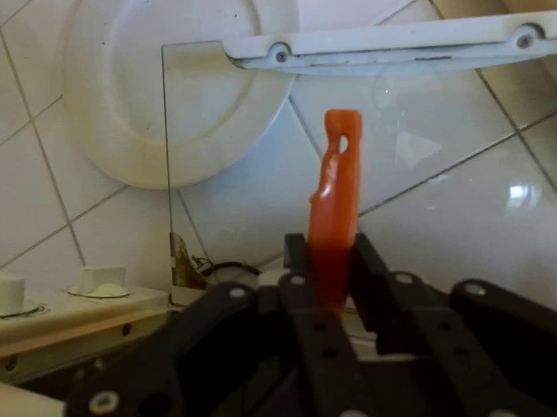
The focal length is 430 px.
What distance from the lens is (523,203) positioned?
0.265 meters

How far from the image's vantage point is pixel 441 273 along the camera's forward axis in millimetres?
276

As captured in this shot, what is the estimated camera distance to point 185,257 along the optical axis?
0.295 meters

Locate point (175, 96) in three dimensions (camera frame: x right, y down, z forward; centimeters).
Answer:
(-8.3, -9.0, 33.7)

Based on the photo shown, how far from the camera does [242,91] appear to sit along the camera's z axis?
0.314m

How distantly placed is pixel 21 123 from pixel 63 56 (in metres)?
0.089

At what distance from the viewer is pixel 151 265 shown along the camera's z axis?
1.124 ft

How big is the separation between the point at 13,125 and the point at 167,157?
0.194m

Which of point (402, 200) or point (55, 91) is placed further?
point (55, 91)

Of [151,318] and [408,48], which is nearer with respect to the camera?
[408,48]

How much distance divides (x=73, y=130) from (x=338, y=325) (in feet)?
1.080

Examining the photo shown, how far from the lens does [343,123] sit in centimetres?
16.5

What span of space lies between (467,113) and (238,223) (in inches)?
6.74

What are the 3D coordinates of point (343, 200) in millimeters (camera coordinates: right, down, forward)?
(24, -3, 162)

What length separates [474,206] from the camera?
0.896ft

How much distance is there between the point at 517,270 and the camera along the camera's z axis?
26.4 centimetres

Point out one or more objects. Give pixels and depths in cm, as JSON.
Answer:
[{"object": "white plate", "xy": [91, 127], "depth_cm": 34.9}, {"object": "white door handle", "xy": [416, 43], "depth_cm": 21.8}]
